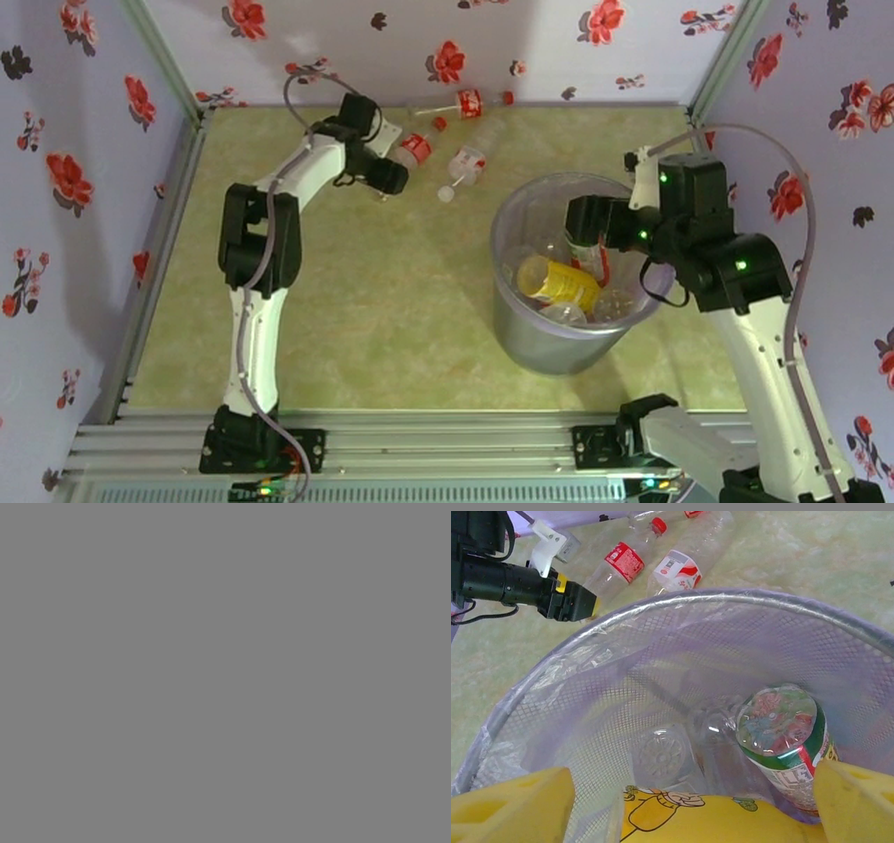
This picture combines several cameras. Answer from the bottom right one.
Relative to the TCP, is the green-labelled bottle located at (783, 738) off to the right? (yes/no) yes
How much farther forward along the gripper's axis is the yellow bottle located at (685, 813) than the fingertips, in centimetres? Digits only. 6.2
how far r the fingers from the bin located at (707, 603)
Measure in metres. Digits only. 0.092
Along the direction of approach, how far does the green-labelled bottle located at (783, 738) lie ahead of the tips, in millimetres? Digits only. 82
